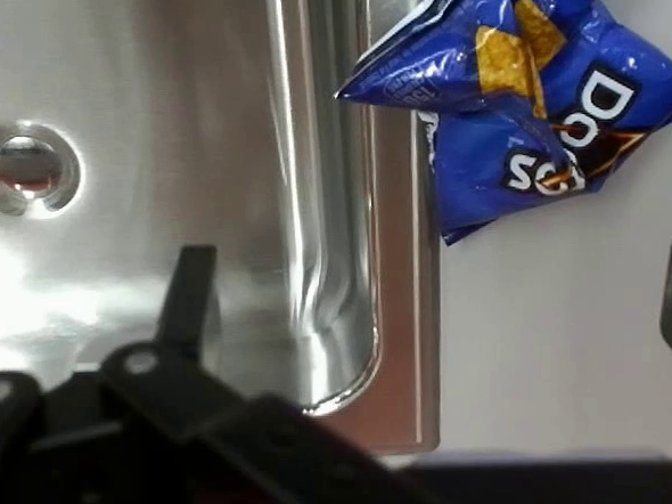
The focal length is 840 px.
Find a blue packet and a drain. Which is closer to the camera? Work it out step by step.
Blue packet: pixel (620, 89), depth ≈ 35.6 cm
Drain: pixel (22, 161), depth ≈ 51.3 cm
Comparison: 35.6 < 51.3
Answer: blue packet
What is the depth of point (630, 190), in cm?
42.3
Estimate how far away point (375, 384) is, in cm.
47.0
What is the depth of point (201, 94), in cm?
49.3
